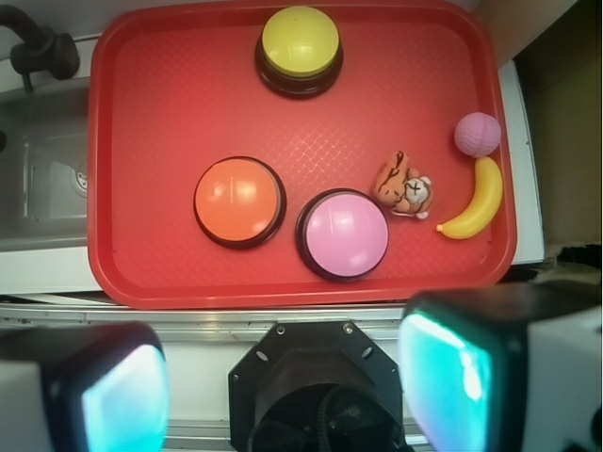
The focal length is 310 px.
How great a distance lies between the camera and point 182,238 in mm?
301

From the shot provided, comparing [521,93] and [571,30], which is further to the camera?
[521,93]

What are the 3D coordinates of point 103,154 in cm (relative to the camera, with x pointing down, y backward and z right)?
(-7.5, -29.9, -18.2)

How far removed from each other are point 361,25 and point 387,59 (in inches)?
1.84

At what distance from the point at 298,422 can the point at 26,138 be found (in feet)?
1.25

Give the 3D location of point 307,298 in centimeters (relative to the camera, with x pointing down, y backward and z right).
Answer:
(6.3, -29.0, 2.0)

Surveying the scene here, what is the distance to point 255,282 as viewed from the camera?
0.986 ft

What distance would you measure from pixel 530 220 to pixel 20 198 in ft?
1.77

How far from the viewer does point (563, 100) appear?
0.29 meters

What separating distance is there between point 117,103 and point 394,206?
0.963ft

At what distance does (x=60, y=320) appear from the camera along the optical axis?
0.30m

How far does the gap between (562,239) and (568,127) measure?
11.4 centimetres

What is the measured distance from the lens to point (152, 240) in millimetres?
301

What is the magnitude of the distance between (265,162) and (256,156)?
10 mm

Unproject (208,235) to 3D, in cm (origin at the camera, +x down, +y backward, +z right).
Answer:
(0.5, -29.5, -7.4)

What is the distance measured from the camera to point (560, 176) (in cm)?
29.7

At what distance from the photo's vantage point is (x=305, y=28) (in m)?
0.28

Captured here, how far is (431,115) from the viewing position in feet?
1.02

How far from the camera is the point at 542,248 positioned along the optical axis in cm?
31.0
